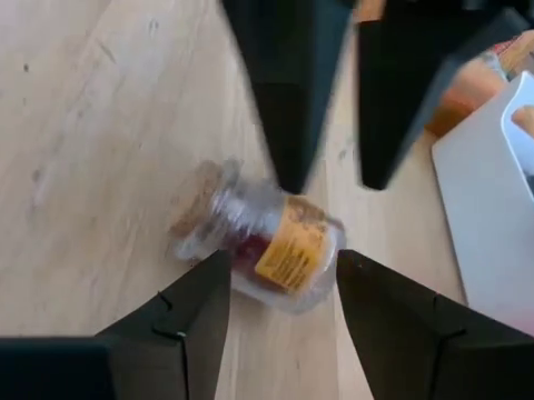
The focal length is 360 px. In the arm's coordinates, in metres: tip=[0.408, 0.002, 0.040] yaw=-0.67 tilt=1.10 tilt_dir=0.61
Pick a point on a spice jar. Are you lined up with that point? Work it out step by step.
Spice jar: at (237, 216)
Where the gripper would land if it went straight down: (265, 275)
Offset right in the image ≈ -0.015 m
Offset up in the image ≈ 0.014 m
Image right, in the arm's axes = (cos(yaw), sin(yaw)) = (cos(-0.67), sin(-0.67)) = (0.784, -0.621)
Image up, in the arm's axes = (-sin(yaw), cos(yaw)) = (0.621, 0.784)
Move = offset right × image right + offset up × image up = -0.015 × (0.784, -0.621) + 0.014 × (0.621, 0.784) = (-0.003, 0.020) m
New position = tip + move = (0.408, 0.002) + (-0.003, 0.020) = (0.405, 0.022) m
Length of the move = √((-0.003)² + 0.020²) = 0.02022 m
Lined up (within 0.02 m)? 0.02022 ≥ 0.02, so no
